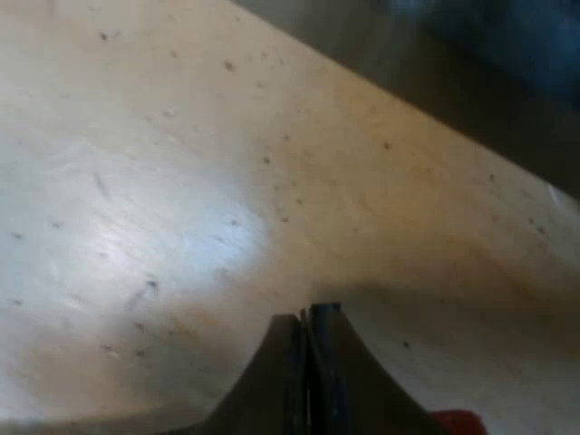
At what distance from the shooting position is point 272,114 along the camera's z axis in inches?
4.97

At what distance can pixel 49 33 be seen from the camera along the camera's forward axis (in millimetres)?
125

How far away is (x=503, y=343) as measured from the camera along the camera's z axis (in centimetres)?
13.2

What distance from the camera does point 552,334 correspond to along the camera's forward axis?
0.131 m

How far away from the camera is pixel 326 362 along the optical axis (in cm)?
8.8

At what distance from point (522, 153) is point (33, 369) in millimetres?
125

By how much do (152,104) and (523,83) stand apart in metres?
0.084

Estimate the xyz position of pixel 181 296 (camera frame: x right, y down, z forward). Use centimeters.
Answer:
(-2.8, 1.6, 13.2)

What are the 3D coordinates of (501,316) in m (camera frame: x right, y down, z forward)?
(0.048, 0.021, 0.131)

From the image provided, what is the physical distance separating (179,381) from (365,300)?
0.160ft

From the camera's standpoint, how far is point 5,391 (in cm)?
13.5

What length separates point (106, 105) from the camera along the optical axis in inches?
4.99

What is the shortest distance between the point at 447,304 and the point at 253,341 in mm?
47

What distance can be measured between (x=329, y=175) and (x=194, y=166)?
0.031m

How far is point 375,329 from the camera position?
0.132 meters

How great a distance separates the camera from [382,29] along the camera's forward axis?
0.406 feet

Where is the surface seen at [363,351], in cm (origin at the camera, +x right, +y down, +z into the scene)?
(1.1, 2.0, 9.1)

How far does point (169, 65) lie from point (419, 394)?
96mm
